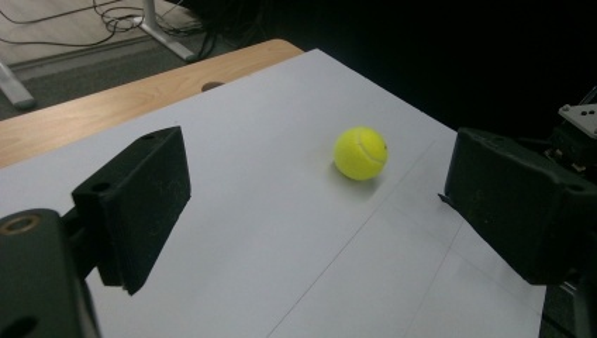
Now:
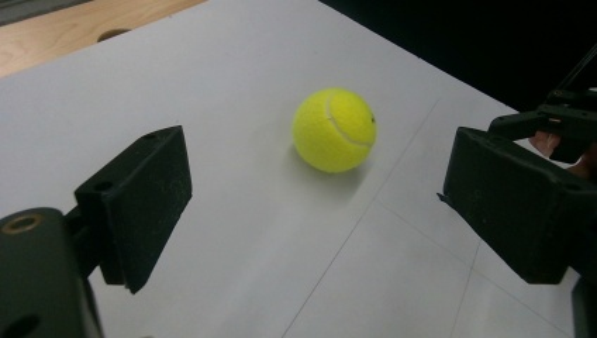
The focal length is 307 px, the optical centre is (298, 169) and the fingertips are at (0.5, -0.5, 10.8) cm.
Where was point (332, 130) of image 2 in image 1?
[360, 150]
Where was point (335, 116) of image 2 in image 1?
[362, 142]
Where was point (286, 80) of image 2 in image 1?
[326, 122]
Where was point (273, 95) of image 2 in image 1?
[318, 130]
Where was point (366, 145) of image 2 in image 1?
[381, 162]
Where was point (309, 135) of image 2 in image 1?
[345, 153]
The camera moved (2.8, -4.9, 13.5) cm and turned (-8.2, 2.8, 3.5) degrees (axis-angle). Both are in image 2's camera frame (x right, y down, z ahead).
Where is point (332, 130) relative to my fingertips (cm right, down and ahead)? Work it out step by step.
Same point in image 1: (360, 150)
Lens distortion: small
Without the rotation = (360, 150) rotated by (8.2, -2.8, -3.5) degrees = (343, 102)
Parallax in y = 102 - 130 = -28 px
Pixels from centre = 102 - 169 = -67 px
Depth = (focal length * move down - pixels from centre * move ahead) / parallax = (307 * (-4.9) - (-67) * 13.5) / (-28) = (-1504.3 - (-904.5)) / (-28) = -599.8 / (-28) = 21.4 cm
Right of the camera = (x - centre x) * depth / focal length = (332 - 298) * 21.4 / 307 = 2.4 cm
Down from the camera = (y - centre y) * depth / focal length = (130 - 169) * 21.4 / 307 = -2.7 cm
From the fingertips = (right, down, depth) - fingertips = (2.4, -2.7, 21.4) - (0.5, -0.5, 10.8) = (1.9, -2.2, 10.6) cm
Would closing now pinch that exact spot? no
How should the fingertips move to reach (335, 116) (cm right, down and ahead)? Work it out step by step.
Same point in image 1: (362, 142)
Lens distortion: small
Without the rotation = (362, 142) rotated by (8.2, -2.8, -3.5) degrees = (345, 94)
Parallax in y = 94 - 116 = -22 px
Pixels from centre = 94 - 169 = -75 px
Depth = (focal length * move down - pixels from centre * move ahead) / parallax = (307 * (-4.9) - (-75) * 13.5) / (-22) = (-1504.3 - (-1012.5)) / (-22) = -491.8 / (-22) = 22.4 cm
Right of the camera = (x - centre x) * depth / focal length = (335 - 298) * 22.4 / 307 = 2.7 cm
Down from the camera = (y - centre y) * depth / focal length = (116 - 169) * 22.4 / 307 = -3.9 cm
From the fingertips = (right, down, depth) - fingertips = (2.7, -3.9, 22.4) - (0.5, -0.5, 10.8) = (2.2, -3.4, 11.6) cm
Would closing now pinch that exact spot? no
